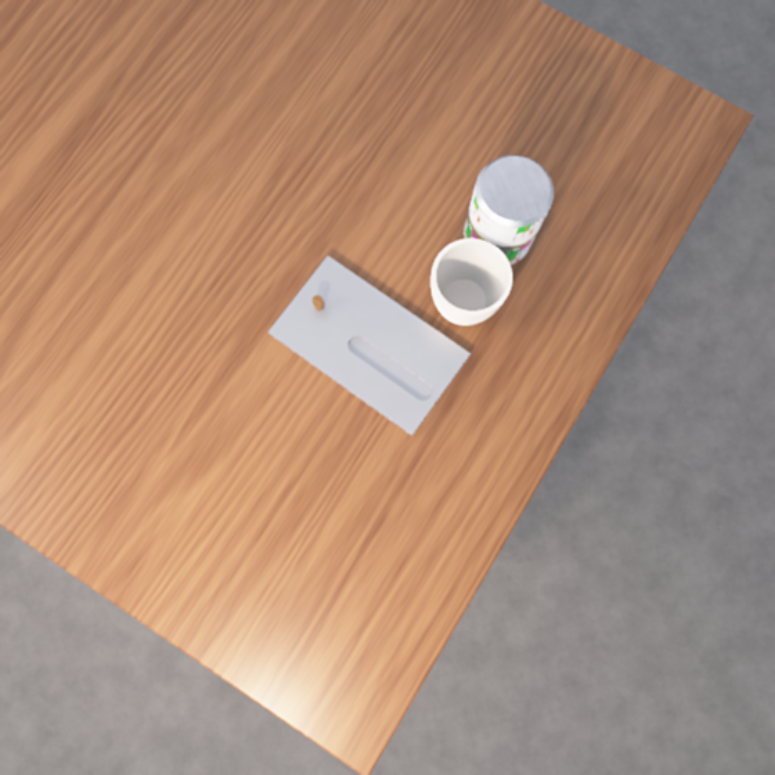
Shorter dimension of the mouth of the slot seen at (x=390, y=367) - 0.8 inches
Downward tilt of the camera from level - 79 deg
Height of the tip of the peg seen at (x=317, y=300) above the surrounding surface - 0.7 inches
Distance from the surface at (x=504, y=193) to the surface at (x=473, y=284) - 4.7 inches
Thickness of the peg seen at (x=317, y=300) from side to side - 0.5 inches
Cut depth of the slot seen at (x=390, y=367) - 0.3 inches
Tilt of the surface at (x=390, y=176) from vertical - 90 deg
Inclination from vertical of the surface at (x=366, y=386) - 90 deg
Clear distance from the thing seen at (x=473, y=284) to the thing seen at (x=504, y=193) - 0.3 inches
